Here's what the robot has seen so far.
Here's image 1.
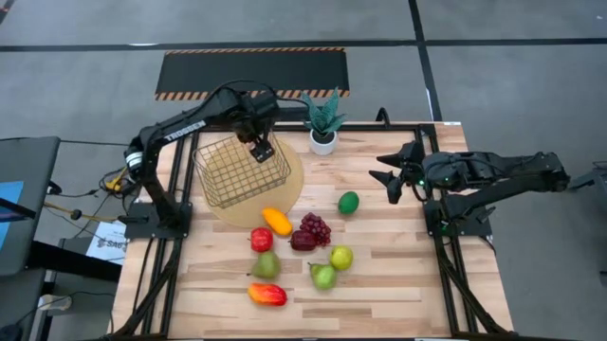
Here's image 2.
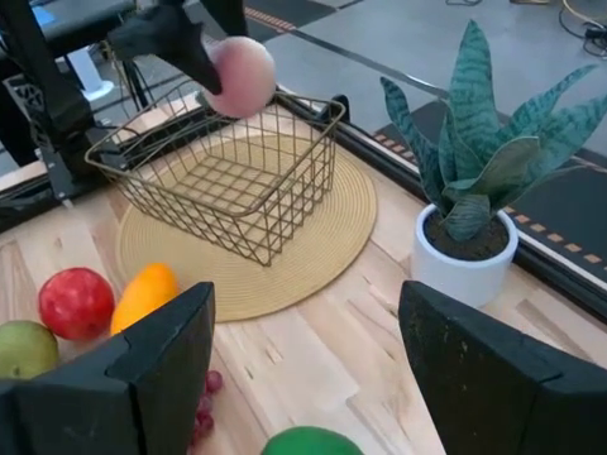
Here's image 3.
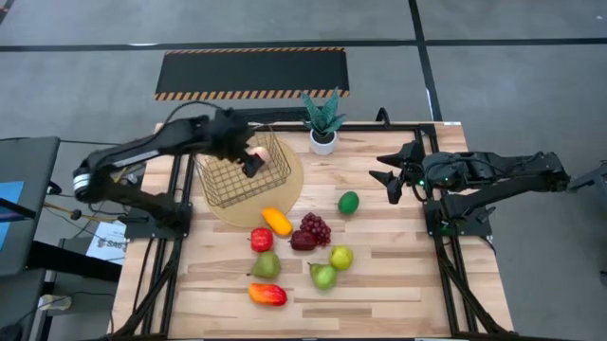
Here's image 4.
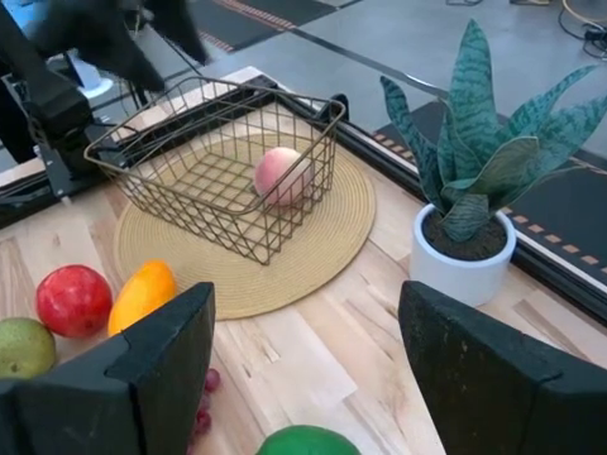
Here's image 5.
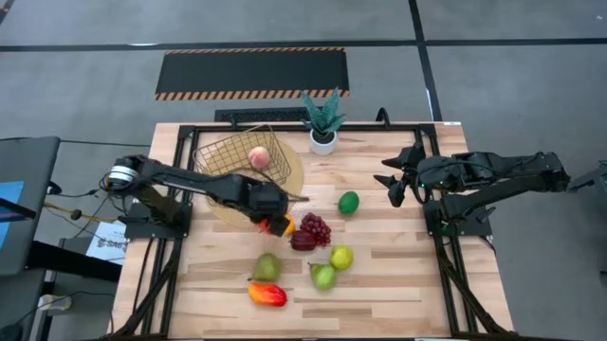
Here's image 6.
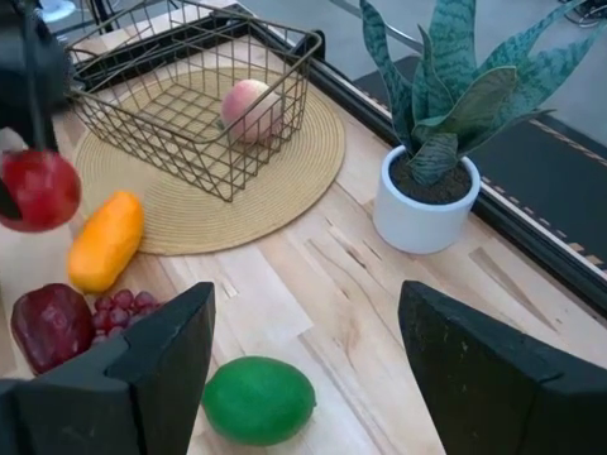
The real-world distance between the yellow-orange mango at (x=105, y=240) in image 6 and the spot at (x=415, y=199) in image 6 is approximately 0.312 m.
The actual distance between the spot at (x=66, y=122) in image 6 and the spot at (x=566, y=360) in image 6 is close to 0.695 m.
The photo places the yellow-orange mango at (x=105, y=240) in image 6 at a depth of 0.399 m.
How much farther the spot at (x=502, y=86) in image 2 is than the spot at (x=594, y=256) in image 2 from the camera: 0.980 m.
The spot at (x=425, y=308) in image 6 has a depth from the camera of 0.094 m.
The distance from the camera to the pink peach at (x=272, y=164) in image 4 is 0.538 m.
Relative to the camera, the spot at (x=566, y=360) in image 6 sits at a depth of 0.067 m.
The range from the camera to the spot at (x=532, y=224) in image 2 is 1.572 m.
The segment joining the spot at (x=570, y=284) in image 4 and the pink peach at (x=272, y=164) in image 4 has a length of 0.356 m.
